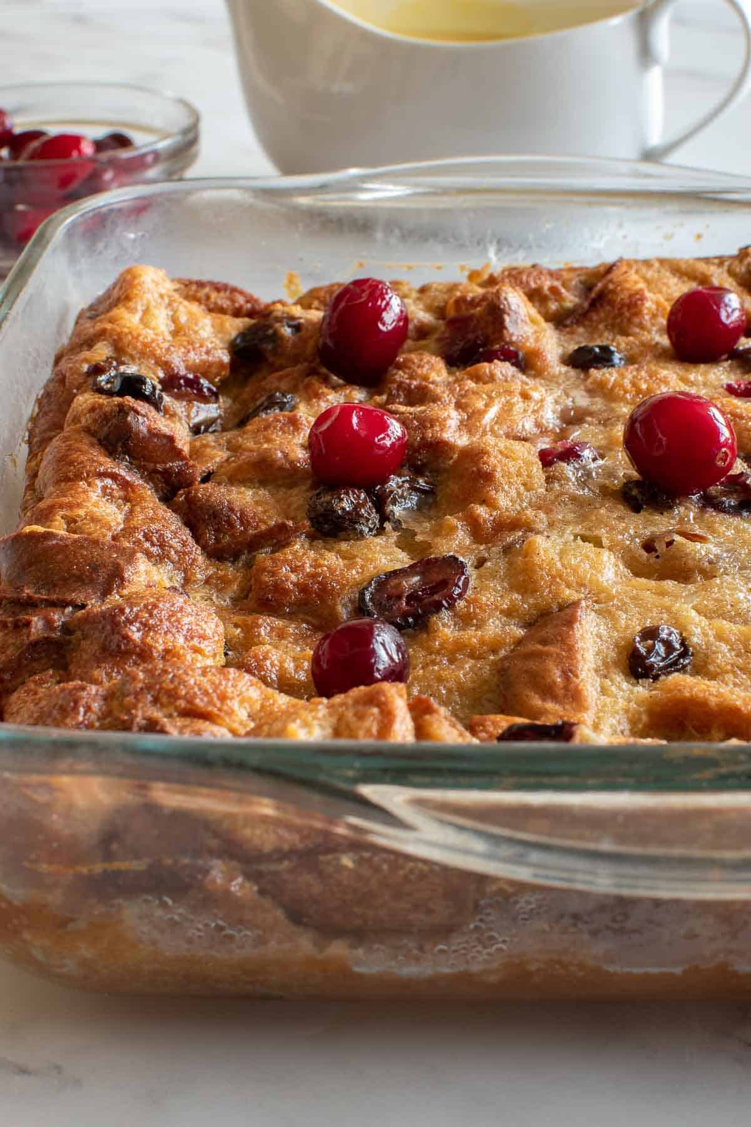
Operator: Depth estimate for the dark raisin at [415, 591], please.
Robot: 33.2 centimetres
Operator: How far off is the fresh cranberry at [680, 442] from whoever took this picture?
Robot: 34.6 centimetres
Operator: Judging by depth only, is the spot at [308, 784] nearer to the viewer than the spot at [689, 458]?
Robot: Yes
